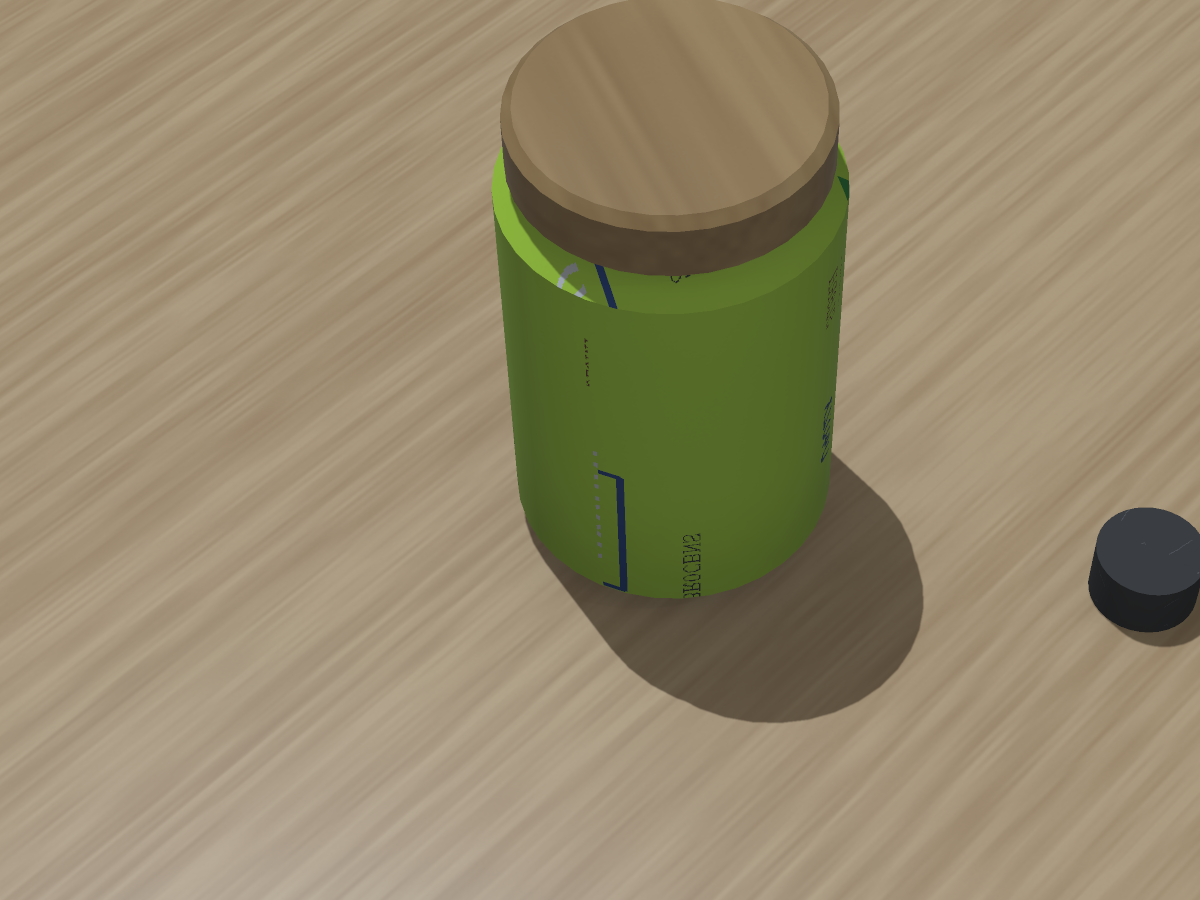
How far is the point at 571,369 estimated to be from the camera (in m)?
0.452

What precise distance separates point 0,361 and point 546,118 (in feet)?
0.577

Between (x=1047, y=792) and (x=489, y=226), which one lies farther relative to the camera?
(x=489, y=226)

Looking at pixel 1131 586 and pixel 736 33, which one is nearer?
pixel 736 33

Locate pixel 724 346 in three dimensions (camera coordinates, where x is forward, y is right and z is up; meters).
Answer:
(0.440, 0.022, 0.019)

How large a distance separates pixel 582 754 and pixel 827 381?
0.287 feet

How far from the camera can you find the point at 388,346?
55.1 centimetres

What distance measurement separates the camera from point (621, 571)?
0.494m

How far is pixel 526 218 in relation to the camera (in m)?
0.437

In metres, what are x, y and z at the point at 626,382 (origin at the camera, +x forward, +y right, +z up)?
(0.448, 0.005, 0.012)

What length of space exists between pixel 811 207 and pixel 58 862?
19.0 cm

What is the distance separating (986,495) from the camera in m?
0.520

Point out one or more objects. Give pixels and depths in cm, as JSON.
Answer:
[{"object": "cap", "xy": [1146, 569], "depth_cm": 49.0}]

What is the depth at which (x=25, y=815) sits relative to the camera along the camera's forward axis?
47.8cm

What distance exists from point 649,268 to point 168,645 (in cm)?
14.2

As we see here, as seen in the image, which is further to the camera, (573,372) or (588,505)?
(588,505)

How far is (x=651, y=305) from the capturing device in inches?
16.99

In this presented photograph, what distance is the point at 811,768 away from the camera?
0.479 meters
